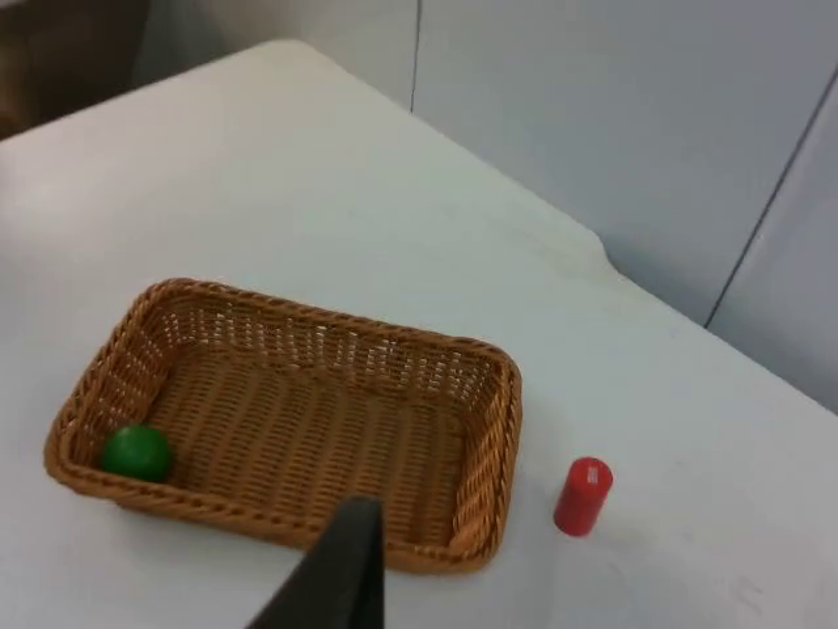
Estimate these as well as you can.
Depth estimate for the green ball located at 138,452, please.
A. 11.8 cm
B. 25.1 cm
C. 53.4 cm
C. 53.4 cm
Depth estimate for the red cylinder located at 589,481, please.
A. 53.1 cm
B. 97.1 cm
A. 53.1 cm
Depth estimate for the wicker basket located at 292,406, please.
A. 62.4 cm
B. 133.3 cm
A. 62.4 cm
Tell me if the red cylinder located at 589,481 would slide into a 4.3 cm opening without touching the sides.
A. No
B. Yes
B. Yes
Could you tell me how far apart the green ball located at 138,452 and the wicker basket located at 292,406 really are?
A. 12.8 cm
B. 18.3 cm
A. 12.8 cm
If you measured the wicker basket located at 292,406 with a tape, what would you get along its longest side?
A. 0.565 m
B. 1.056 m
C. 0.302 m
C. 0.302 m
